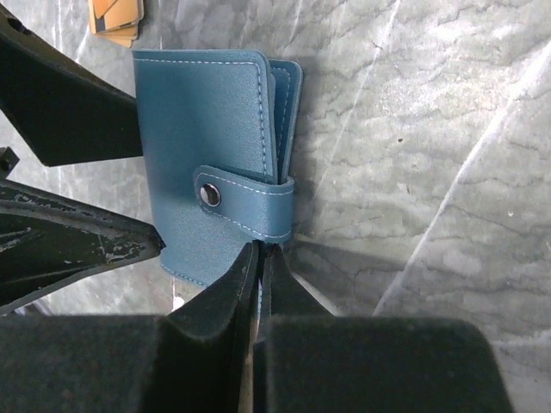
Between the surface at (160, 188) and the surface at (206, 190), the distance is 3 centimetres.
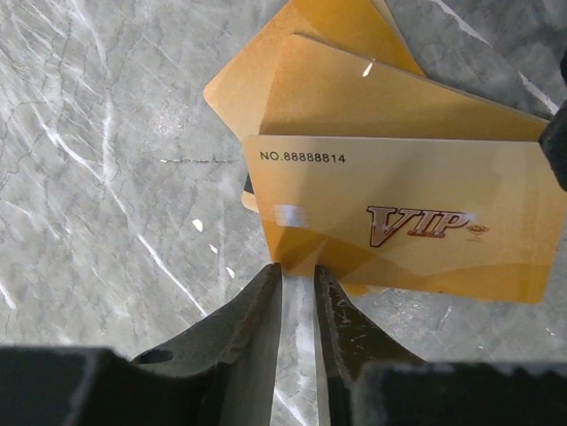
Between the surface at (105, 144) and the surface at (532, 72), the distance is 13 centimetres.
